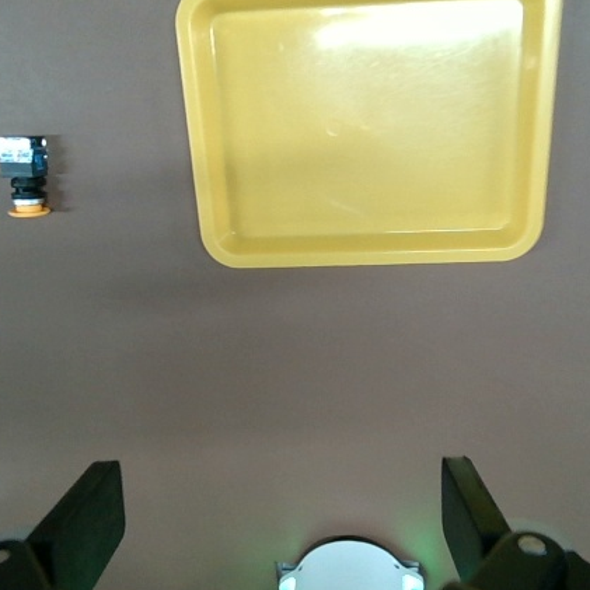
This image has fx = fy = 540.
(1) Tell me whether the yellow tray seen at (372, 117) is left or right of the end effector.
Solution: right
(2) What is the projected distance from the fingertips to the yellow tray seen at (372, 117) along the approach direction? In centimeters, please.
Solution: 37.2
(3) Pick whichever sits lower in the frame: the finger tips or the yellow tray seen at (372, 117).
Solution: the finger tips
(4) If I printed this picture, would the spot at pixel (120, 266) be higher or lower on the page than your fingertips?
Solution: higher
